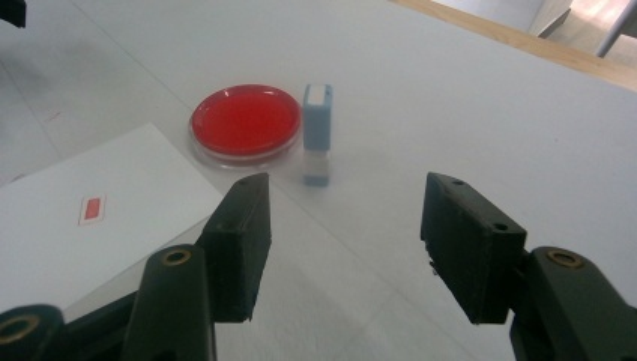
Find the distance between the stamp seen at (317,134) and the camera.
7.0 in from the camera.
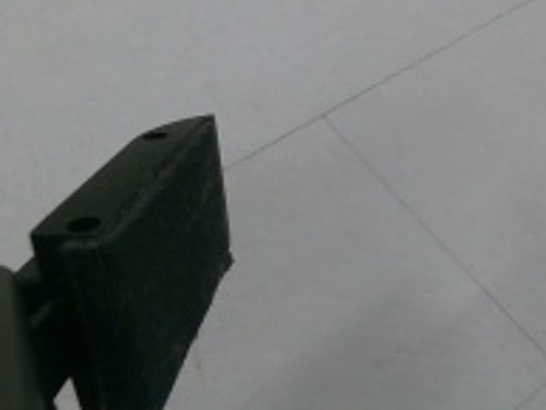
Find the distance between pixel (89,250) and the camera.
2.7 in from the camera.
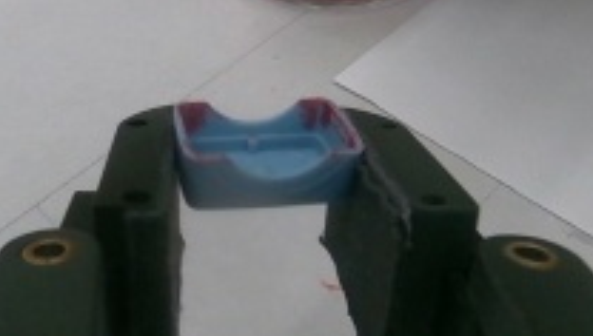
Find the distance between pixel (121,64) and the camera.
8.3 in from the camera.
